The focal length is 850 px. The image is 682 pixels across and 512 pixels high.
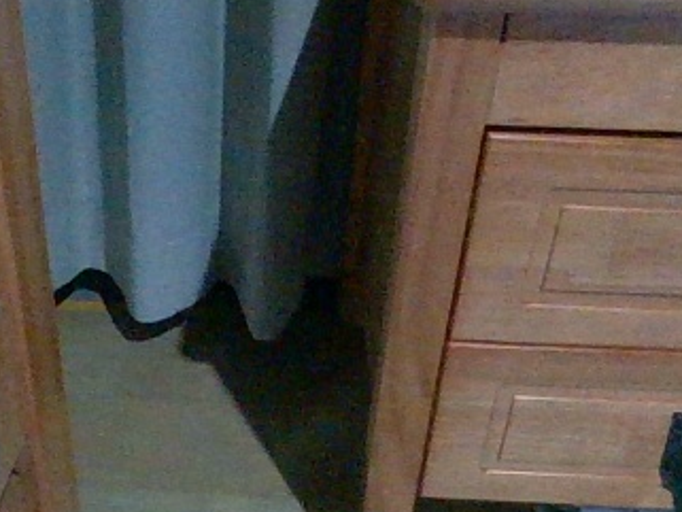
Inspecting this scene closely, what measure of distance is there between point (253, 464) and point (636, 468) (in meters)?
0.33

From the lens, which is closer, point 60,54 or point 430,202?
point 430,202

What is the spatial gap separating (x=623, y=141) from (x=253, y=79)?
392 millimetres

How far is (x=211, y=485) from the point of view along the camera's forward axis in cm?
76.2

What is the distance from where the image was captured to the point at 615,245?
533mm

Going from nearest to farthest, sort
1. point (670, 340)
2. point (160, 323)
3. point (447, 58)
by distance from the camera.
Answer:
point (447, 58) → point (670, 340) → point (160, 323)

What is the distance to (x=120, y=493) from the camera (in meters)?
0.74

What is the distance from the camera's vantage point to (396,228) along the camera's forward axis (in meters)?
0.53

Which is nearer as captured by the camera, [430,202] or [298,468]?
[430,202]

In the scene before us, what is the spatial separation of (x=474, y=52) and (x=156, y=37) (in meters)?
0.39

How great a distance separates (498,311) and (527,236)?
2.27 inches

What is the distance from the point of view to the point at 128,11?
75.5cm

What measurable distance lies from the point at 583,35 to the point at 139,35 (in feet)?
1.44

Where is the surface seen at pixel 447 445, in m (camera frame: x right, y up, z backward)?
(0.079, -0.143, -0.650)

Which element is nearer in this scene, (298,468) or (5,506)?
(5,506)

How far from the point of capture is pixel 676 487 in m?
0.10

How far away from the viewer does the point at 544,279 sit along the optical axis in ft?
1.78

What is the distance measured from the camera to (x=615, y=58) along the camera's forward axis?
47.6 centimetres

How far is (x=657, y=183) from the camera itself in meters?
0.51

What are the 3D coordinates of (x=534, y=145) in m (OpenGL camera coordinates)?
(0.108, 0.063, -0.497)

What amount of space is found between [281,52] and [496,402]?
35.8cm

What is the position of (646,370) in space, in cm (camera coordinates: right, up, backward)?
(20.4, -7.7, -59.4)

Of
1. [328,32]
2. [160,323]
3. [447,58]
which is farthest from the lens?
[160,323]
